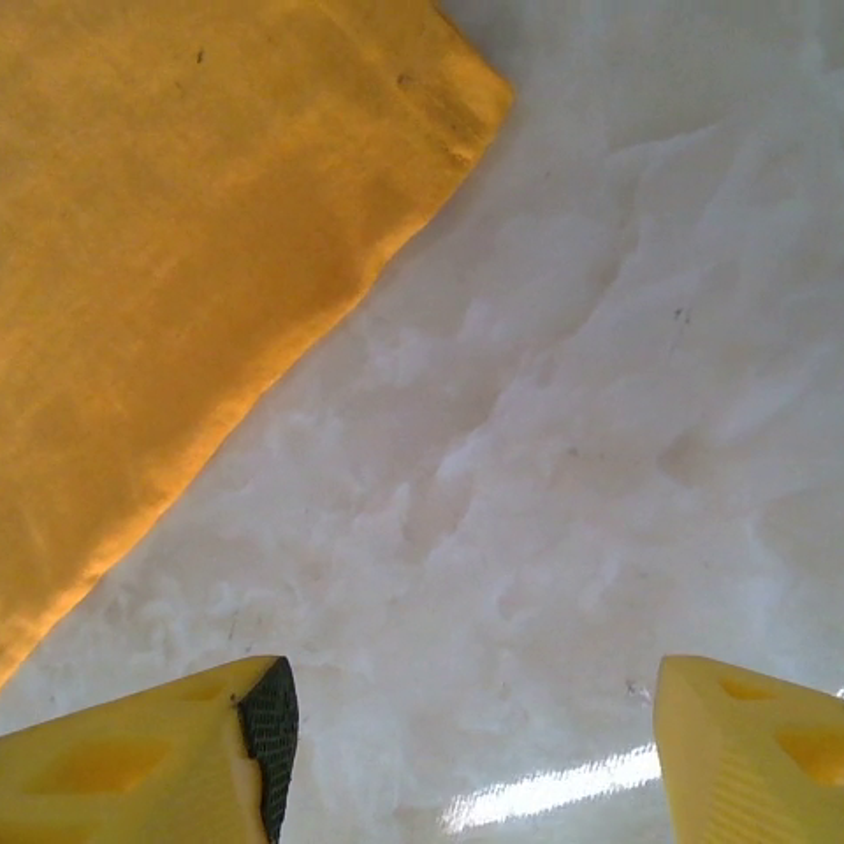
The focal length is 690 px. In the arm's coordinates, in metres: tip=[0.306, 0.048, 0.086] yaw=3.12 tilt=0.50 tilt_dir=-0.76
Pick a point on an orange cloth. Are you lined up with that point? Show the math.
Orange cloth: at (159, 189)
Spot straight below the gripper: (593, 541)
Gap right in the picture ≈ -0.122 m
Gap up in the picture ≈ 0.090 m
Picture right, in the arm's axes = (cos(yaw), sin(yaw)) = (cos(3.12), sin(3.12)) = (-1.000, 0.022)
Picture up, in the arm's axes = (-sin(yaw), cos(yaw)) = (-0.022, -1.000)
Move = gap right × picture right + gap up × picture up = -0.122 × (-1.000, 0.022) + 0.090 × (-0.022, -1.000) = (0.120, -0.093) m
New position = tip + move = (0.306, 0.048) + (0.120, -0.093) = (0.426, -0.045) m
Distance to move = √(0.120² + (-0.093)²) = 0.152 m
Lined up (within 0.02 m)? 0.152 ≥ 0.02, so no
